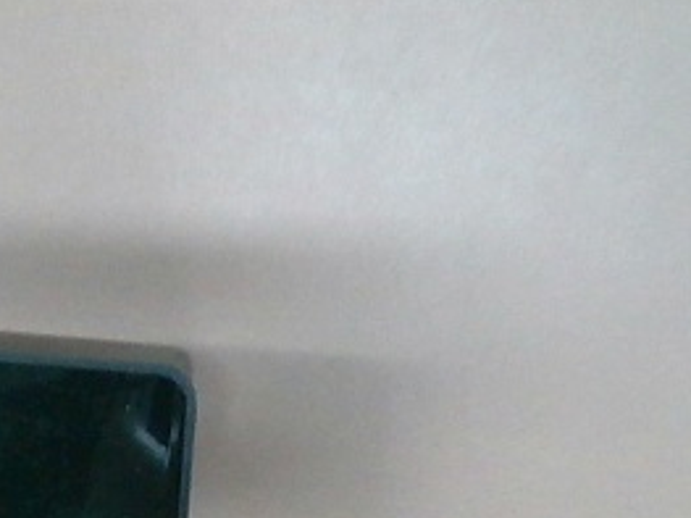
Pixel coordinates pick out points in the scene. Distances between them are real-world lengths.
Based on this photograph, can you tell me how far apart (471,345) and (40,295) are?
7.82 inches

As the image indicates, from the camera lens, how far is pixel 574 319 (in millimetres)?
474

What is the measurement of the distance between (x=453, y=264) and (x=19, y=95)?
0.209 meters

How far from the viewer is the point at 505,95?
46.6 cm

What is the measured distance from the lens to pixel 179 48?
456mm

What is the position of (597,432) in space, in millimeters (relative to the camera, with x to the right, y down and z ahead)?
(113, 80, 478)

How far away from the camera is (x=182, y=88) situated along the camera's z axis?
457mm

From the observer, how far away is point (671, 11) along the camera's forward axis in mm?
468

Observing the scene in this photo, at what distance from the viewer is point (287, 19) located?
45.8 centimetres

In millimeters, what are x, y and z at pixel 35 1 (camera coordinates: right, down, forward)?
(-138, -115, 450)

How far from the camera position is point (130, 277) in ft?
1.512

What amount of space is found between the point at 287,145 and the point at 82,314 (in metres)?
0.121

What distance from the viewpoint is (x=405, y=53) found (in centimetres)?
46.2

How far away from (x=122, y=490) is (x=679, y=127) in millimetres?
297

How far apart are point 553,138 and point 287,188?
11.7 cm

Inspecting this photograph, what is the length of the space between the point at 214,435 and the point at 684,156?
0.791 feet

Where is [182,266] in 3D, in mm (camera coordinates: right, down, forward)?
(-75, 4, 462)

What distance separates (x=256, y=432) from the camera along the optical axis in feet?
1.540
